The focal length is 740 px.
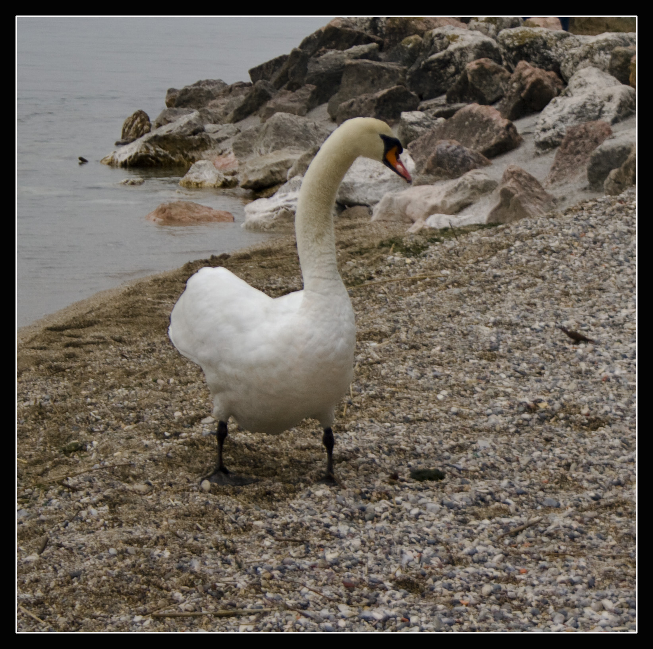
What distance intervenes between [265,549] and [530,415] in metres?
2.36

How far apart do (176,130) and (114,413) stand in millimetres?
18850

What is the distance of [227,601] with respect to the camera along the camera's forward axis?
3.32 m

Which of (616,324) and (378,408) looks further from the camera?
(616,324)

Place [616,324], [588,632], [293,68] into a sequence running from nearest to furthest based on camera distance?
[588,632] → [616,324] → [293,68]

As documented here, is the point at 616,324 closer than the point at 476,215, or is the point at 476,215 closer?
the point at 616,324

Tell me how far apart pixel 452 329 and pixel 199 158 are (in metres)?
17.2

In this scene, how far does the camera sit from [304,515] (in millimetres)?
4043

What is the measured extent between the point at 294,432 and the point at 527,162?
9920 mm

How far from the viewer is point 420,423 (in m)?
5.25

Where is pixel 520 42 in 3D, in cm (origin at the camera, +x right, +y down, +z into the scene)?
(485, -705, 1859)

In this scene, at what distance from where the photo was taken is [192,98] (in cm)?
3120

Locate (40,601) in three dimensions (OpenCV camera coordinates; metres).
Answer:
(-1.27, 1.23, 3.31)

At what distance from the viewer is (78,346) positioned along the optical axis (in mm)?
7371

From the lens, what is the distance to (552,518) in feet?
13.1

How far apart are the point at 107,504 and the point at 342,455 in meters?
1.51

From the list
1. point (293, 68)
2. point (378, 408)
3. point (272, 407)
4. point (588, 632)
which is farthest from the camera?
point (293, 68)

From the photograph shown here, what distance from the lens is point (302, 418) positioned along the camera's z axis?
4.14 meters

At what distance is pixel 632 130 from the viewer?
10953 millimetres

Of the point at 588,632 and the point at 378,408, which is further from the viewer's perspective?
the point at 378,408

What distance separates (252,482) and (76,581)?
1.26 meters

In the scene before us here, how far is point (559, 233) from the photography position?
28.4ft

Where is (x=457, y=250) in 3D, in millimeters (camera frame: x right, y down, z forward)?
(1592, -891, 9016)
